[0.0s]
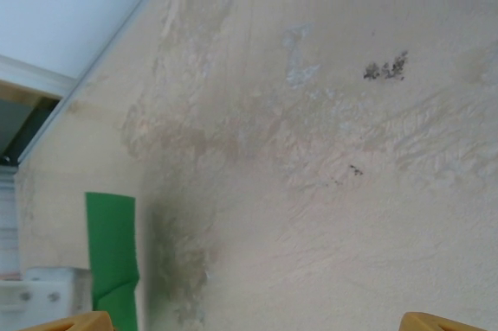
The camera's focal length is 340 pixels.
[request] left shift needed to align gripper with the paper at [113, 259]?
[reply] Yep
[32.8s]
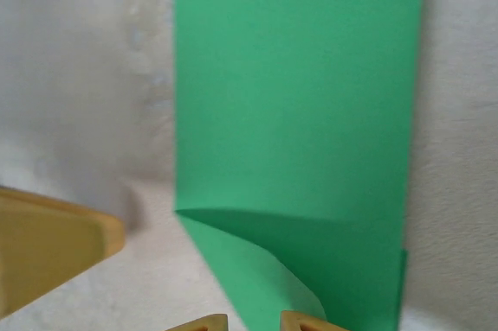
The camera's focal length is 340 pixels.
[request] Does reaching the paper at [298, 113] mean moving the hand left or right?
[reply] right
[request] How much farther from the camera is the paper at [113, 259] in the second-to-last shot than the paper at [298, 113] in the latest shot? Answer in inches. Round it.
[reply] 9
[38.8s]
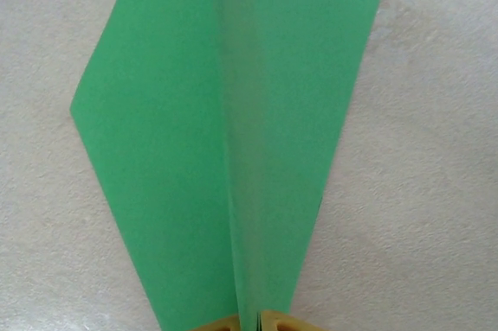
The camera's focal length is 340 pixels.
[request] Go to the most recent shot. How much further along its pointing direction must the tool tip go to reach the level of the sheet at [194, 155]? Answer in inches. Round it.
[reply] 2
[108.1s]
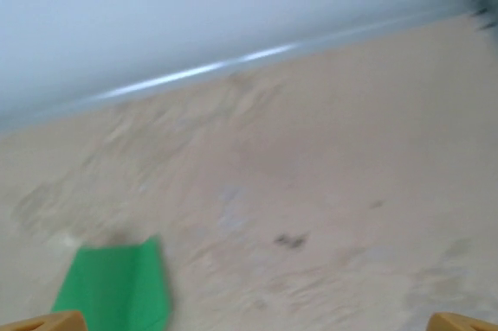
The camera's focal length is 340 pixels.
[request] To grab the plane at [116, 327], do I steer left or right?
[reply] left
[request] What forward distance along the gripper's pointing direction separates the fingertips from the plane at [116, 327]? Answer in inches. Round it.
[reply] 7
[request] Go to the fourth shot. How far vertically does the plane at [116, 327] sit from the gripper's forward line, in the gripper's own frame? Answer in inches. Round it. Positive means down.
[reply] 8
